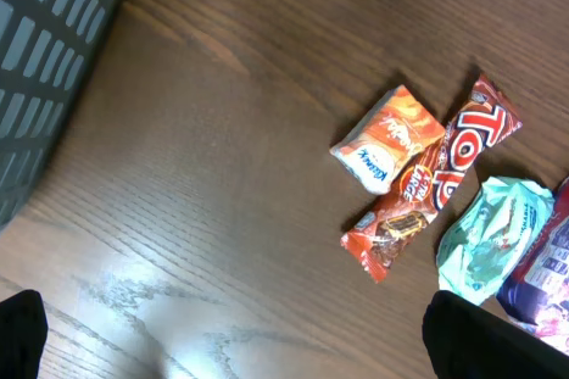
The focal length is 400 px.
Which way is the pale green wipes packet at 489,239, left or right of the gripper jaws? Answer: Right
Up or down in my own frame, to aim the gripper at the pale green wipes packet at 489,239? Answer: Down
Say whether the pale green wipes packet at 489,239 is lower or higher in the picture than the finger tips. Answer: Higher
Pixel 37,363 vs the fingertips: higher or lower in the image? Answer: Lower
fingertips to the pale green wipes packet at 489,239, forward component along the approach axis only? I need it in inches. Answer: Approximately 7.1 inches
